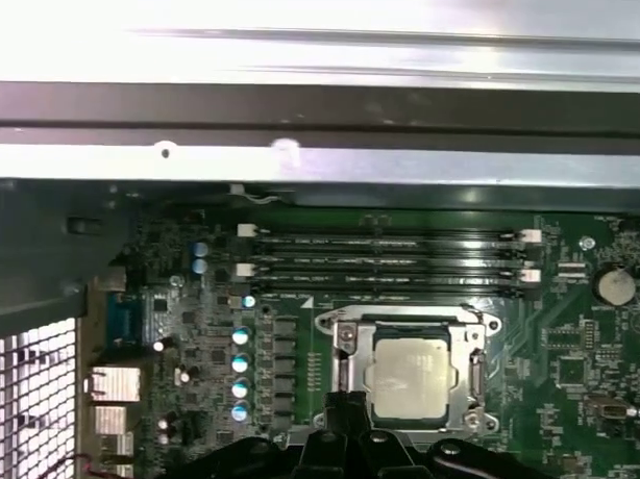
Nearer to camera: the spot at pixel (447, 169), or the cpu at (409, 378)?
Answer:
The spot at pixel (447, 169), by the look of it.
Give me the range from the camera to the spot at pixel (53, 317). Report lengths in millimetres.
Answer:
Its depth is about 175 millimetres.
Tell me how far into the scene the spot at pixel (428, 350) sits, measured from the camera. Report lengths in millimetres.
Answer:
I'd estimate 221 millimetres.
How much farther from the viewer is the spot at pixel (266, 197) than the spot at pixel (378, 87) in millimetres?
Answer:
Approximately 131 millimetres.
Can you see whether the spot at pixel (495, 245) or the spot at pixel (16, 386) is farther from the camera?
Answer:
The spot at pixel (495, 245), I'd say.
